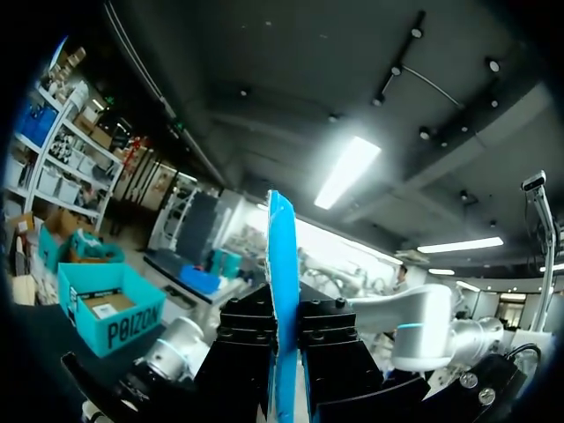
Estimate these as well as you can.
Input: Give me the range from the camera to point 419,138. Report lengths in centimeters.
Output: Approximately 160.3 centimeters.
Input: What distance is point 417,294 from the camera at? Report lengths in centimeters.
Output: Approximately 26.8 centimeters.
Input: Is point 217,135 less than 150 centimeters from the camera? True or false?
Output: False.
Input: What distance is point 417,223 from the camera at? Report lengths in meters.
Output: Approximately 3.084 meters.
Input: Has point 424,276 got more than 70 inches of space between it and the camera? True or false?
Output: True.
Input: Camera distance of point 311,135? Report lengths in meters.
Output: Approximately 2.506 meters.
